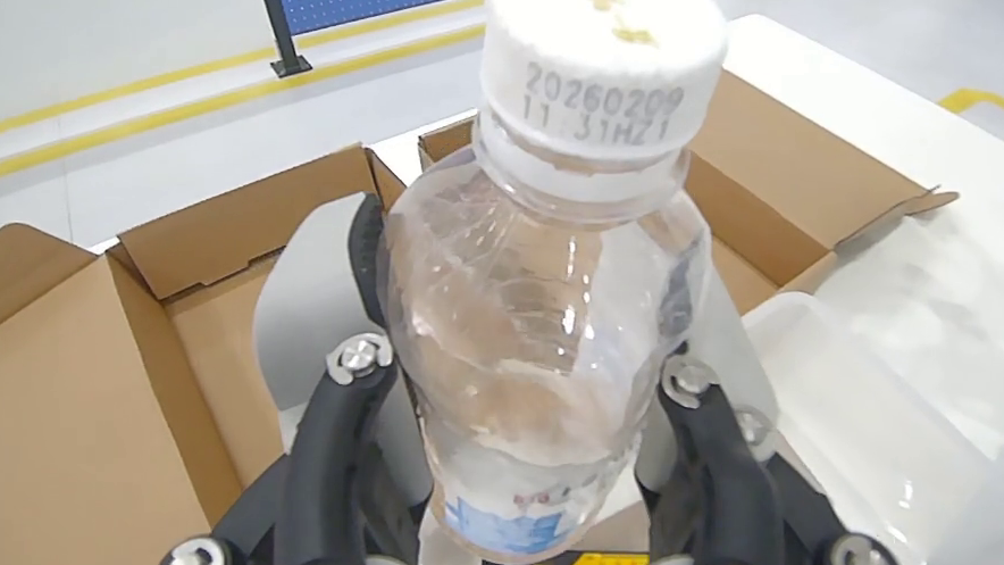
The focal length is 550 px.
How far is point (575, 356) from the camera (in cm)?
9.3
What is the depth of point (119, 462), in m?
0.296
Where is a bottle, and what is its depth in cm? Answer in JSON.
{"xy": [547, 256], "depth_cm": 9.0}
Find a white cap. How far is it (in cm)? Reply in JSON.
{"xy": [603, 51], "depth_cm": 6.7}
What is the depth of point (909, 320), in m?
0.481
